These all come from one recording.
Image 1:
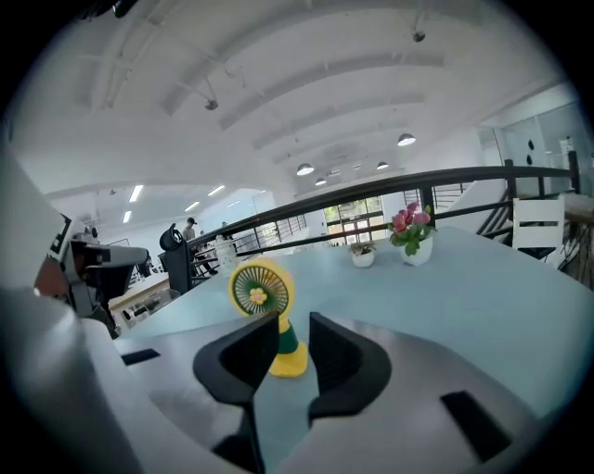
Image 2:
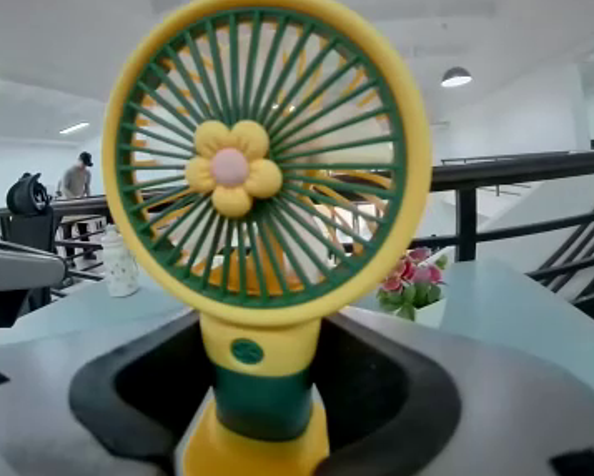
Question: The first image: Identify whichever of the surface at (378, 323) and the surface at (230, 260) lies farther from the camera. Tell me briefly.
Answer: The surface at (230, 260) is the more distant one.

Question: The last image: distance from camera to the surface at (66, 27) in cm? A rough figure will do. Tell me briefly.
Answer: Estimated at 127 centimetres.

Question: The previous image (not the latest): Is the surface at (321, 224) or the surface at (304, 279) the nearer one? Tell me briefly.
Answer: The surface at (304, 279), I think.

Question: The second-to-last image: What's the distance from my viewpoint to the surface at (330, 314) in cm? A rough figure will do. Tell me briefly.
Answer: Looks like 25 centimetres.

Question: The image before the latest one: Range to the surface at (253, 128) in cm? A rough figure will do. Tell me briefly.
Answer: Estimated at 298 centimetres.

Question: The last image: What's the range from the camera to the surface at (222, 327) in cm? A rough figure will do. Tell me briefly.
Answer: That's 7 centimetres.

